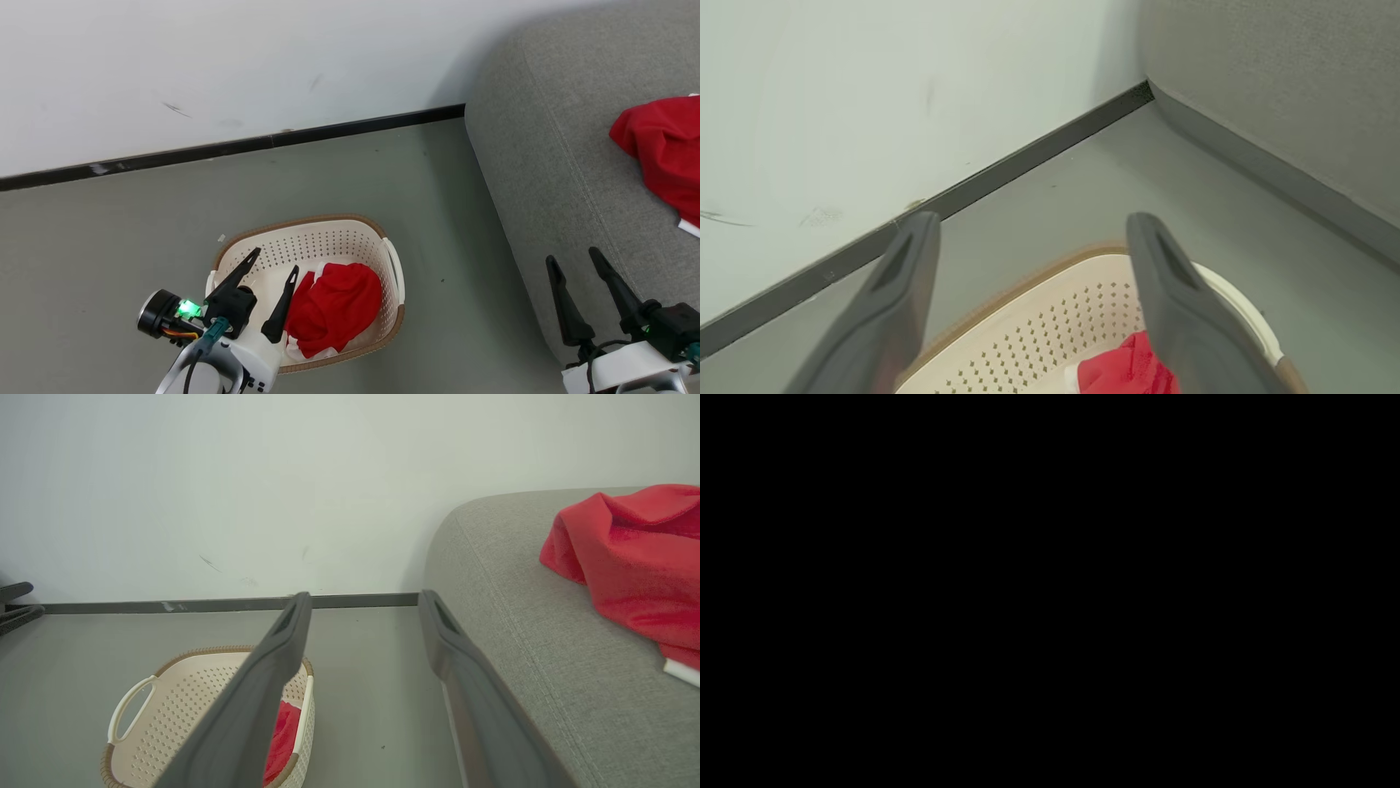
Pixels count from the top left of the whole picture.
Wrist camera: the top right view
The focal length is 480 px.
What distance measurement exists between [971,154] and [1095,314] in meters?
0.263

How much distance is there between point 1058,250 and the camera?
58.3 centimetres

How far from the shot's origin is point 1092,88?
2.187ft

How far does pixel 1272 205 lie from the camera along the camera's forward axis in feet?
1.945

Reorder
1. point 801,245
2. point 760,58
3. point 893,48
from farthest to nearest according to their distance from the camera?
1. point 801,245
2. point 893,48
3. point 760,58

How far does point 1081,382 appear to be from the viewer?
1.319ft

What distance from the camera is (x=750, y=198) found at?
18.34 inches

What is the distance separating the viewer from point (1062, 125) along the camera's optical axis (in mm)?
678

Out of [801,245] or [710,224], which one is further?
[801,245]

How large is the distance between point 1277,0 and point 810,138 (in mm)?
463

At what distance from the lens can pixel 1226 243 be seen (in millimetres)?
565

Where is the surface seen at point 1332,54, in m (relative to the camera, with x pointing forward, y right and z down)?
(0.394, 0.241, -0.121)

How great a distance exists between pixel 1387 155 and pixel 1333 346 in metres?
0.198

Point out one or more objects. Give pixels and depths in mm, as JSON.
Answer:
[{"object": "basket", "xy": [1003, 349], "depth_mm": 412}]

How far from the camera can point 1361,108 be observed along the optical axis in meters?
0.396

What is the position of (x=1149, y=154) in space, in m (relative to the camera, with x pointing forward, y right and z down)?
(0.673, 0.142, -0.059)

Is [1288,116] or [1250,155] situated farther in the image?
[1250,155]

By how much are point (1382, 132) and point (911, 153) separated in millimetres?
469
